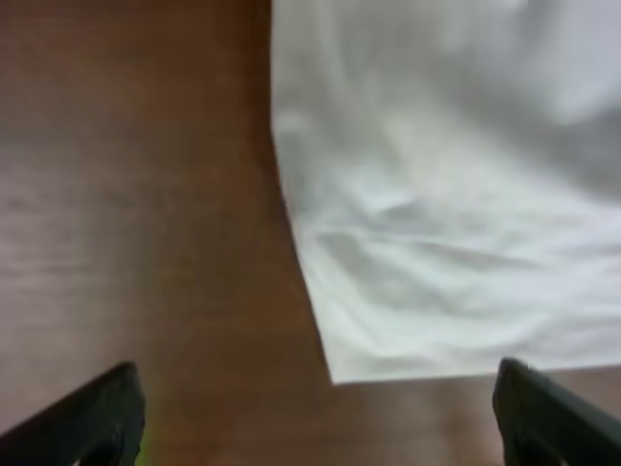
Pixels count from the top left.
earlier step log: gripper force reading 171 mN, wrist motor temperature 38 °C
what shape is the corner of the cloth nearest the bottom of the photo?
it's a fairly sharp corner, close to a right angle.
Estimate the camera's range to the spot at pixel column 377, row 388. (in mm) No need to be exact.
About 197 mm.
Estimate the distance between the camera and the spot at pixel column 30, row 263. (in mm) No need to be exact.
About 149 mm.
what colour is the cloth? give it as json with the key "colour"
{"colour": "white"}
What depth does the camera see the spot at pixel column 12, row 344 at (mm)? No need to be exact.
About 170 mm.
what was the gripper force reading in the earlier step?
171 mN
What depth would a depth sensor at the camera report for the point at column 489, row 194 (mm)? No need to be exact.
About 141 mm.
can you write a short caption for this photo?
a wrinkled piece of fabric lies on a wooden surface below a robot gripper.
